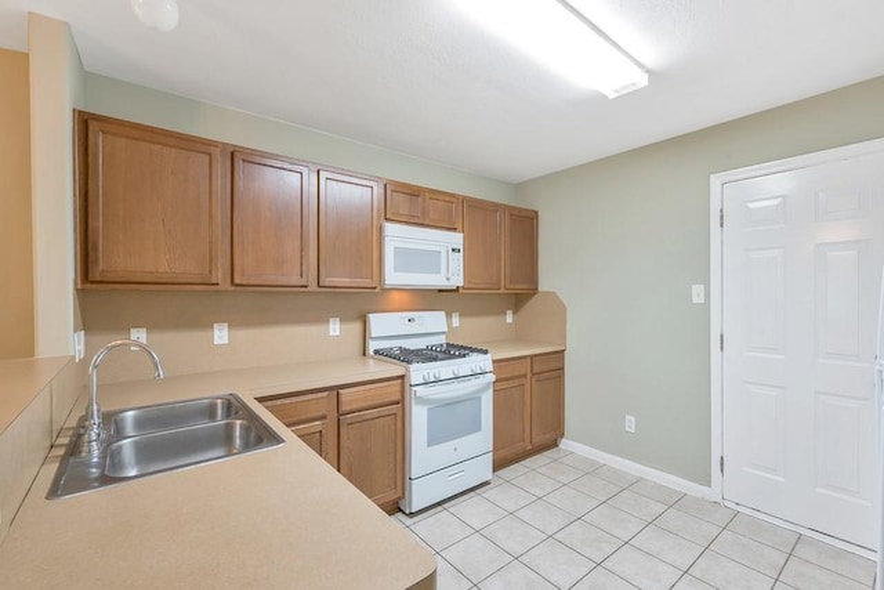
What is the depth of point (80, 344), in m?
1.830
